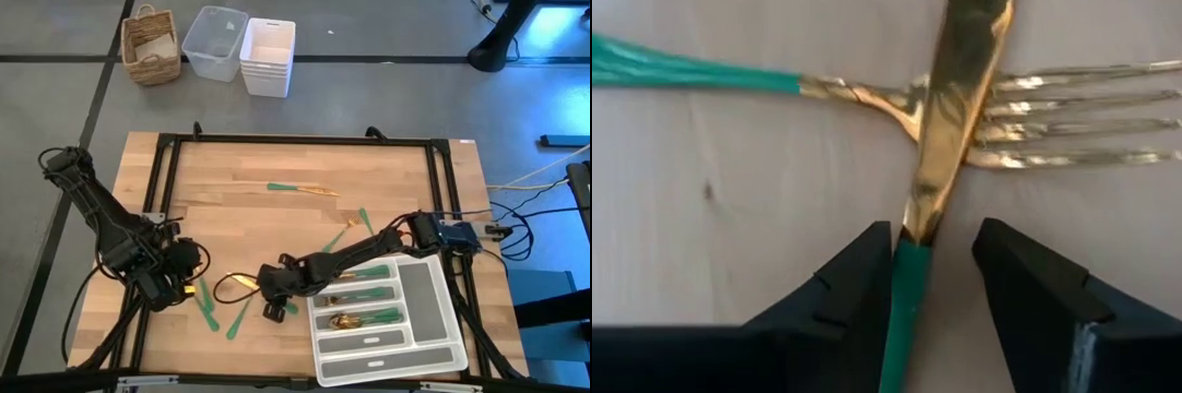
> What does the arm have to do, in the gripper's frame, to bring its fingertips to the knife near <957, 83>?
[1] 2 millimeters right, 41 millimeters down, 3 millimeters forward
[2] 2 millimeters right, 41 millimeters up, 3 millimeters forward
2
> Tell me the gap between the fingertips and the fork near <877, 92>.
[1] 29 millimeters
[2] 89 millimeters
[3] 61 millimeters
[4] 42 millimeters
4
